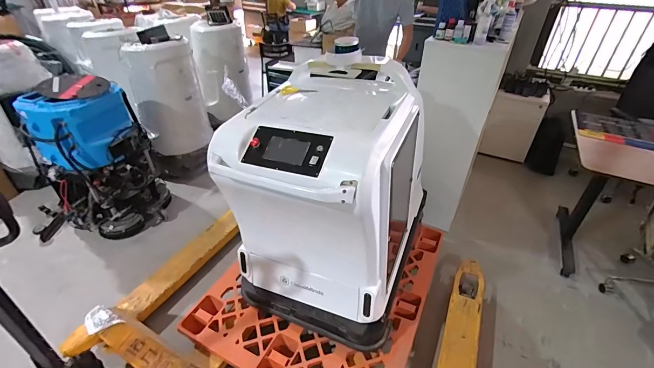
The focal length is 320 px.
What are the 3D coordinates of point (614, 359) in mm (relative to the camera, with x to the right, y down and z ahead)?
(1404, 854, 1556)

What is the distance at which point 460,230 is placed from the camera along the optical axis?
214.6cm

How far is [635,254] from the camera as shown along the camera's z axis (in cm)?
185.1

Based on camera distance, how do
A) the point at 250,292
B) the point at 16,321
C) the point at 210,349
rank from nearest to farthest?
the point at 16,321, the point at 210,349, the point at 250,292

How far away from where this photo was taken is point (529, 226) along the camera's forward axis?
209.5cm

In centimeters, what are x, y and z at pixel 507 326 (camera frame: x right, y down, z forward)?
(90.8, 71.6, 160.2)

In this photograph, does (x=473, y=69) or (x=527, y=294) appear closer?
(x=473, y=69)

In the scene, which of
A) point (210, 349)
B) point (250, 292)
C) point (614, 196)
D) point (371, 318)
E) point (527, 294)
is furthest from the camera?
point (614, 196)

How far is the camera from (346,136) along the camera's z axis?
41.56 inches

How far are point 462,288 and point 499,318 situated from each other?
213 millimetres

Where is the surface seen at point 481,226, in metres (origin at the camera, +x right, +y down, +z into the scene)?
(1.043, 0.289, 2.154)

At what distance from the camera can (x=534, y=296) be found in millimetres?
1821

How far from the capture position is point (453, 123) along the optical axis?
5.673 ft

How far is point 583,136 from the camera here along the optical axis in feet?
5.472

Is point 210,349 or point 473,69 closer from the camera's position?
point 210,349

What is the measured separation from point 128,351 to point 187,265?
0.627 m

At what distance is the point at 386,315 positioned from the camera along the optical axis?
1.334 meters

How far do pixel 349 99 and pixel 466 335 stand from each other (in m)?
1.170

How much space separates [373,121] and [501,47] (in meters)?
0.901

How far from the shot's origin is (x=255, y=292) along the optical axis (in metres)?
1.491

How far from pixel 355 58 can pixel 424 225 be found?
43.46 inches

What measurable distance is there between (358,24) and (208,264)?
2.023 metres

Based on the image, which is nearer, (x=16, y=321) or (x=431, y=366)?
(x=16, y=321)
